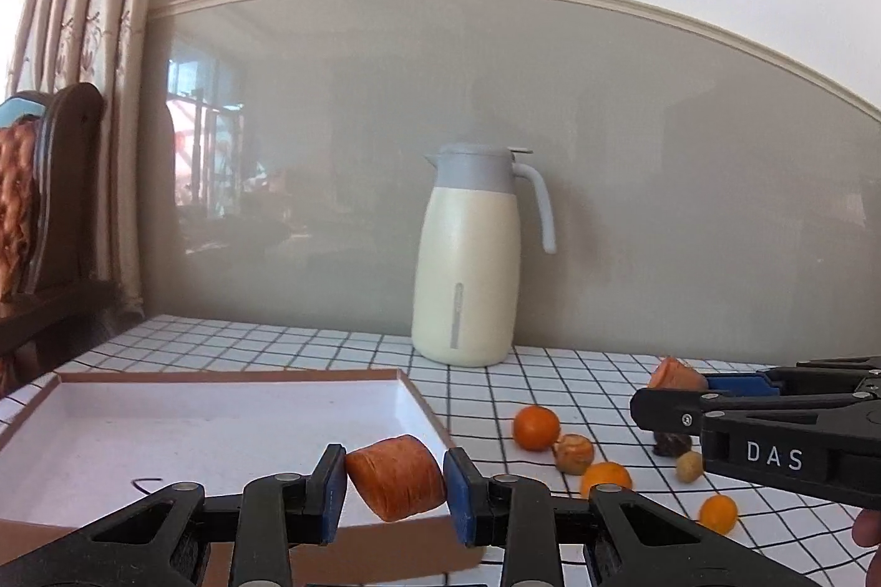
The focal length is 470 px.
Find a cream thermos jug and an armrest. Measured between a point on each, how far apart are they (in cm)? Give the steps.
Cream thermos jug: pixel (467, 276), depth ≈ 53.9 cm
Armrest: pixel (3, 329), depth ≈ 42.3 cm
Gap in the image plane ≈ 56.8 cm
Depth gap = 53.9 − 42.3 = 11.6 cm
Straight-line distance = √(gap in the image plane² + depth gap²) = √(56.8² + 11.6²) = 58.0 cm
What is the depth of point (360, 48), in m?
0.597
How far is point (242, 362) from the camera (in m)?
0.547
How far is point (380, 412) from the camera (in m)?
0.430
